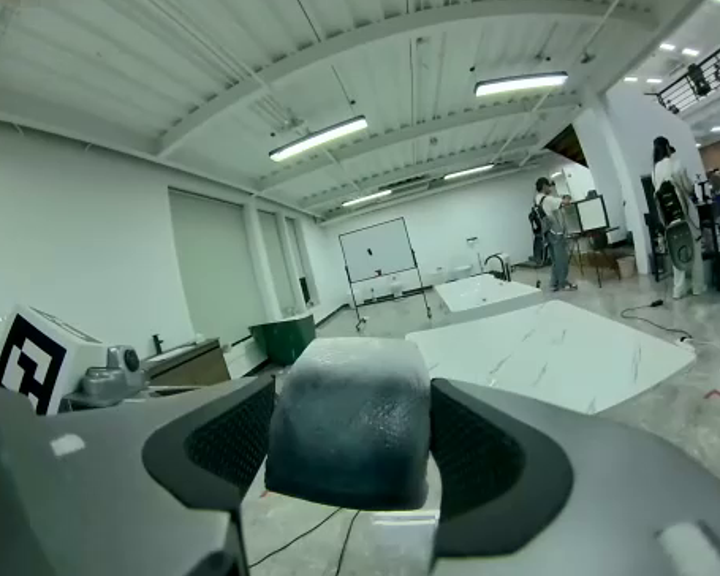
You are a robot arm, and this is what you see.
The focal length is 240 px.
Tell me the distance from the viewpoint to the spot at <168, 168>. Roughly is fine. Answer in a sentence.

The spot at <168, 168> is at a depth of 2.1 m.

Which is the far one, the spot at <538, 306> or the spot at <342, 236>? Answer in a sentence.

Between the spot at <538, 306> and the spot at <342, 236>, the greater distance from the camera belongs to the spot at <342, 236>.

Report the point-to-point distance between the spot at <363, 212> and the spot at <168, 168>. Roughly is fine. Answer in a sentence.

The segment joining the spot at <363, 212> and the spot at <168, 168> has a length of 3.7 m.

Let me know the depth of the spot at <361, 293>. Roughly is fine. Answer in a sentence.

Relative to the camera, the spot at <361, 293> sits at a depth of 5.4 m.

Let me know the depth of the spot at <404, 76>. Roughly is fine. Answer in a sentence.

The camera sees the spot at <404, 76> at a depth of 1.9 m.

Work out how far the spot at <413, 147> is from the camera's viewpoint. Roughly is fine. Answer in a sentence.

Measured from the camera, the spot at <413, 147> is 3.7 m away.

